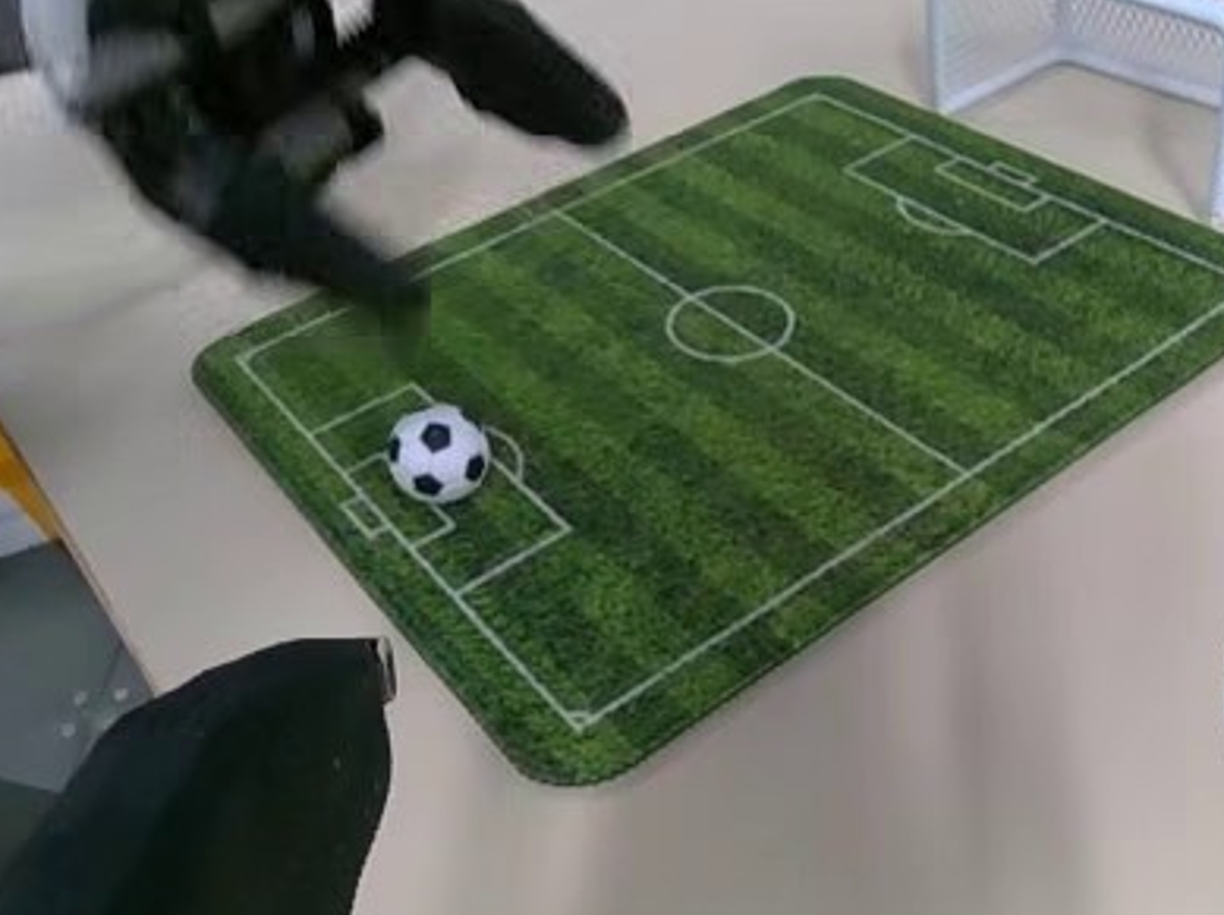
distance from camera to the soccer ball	29.2 centimetres
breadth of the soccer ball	2.3 centimetres
